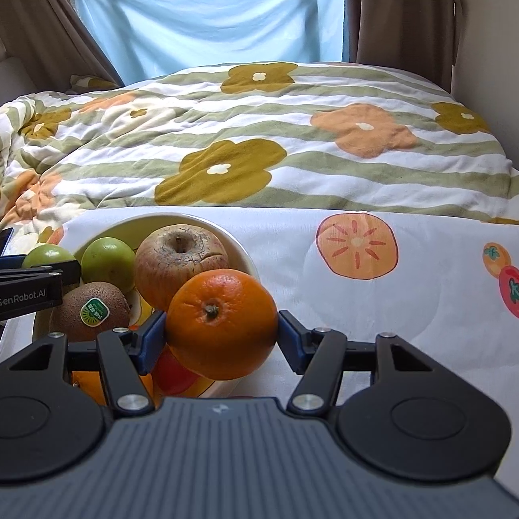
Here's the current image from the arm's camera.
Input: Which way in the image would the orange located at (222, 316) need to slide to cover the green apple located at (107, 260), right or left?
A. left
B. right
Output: A
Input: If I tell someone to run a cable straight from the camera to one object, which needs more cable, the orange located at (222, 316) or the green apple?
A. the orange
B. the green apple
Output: B
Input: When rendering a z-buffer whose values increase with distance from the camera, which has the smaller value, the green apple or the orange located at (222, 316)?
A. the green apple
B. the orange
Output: B
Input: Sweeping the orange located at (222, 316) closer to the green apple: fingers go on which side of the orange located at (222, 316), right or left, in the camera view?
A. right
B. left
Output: A
